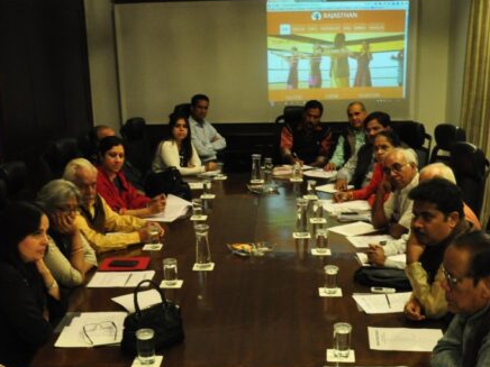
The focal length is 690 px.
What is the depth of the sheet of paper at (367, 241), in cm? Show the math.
Edge pixels: (350, 242), (393, 239)
True span ~ 24.1 cm
Span in the image = sqrt((393 - 350)**2 + (242 - 239)**2) = 43 px
Depth = focal length * true span / span in the image = 690 * 24.1 / 43 = 386.7 cm
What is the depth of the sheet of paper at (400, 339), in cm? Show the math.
Edge pixels: (367, 336), (440, 338)
True span ~ 26.8 cm
Span in the image = sqrt((440 - 367)**2 + (338 - 336)**2) = 73 px
Depth = focal length * true span / span in the image = 690 * 26.8 / 73 = 253.3 cm
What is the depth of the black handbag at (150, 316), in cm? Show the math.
Edge pixels: (155, 282), (155, 351)
True span ~ 24.3 cm
Span in the image = 351 - 282 = 69 px
Depth = focal length * true span / span in the image = 690 * 24.3 / 69 = 243.0 cm
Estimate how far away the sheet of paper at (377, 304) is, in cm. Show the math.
Edge pixels: (352, 298), (410, 297)
True span ~ 24.3 cm
Span in the image = sqrt((410 - 352)**2 + (298 - 297)**2) = 58 px
Depth = focal length * true span / span in the image = 690 * 24.3 / 58 = 289.1 cm
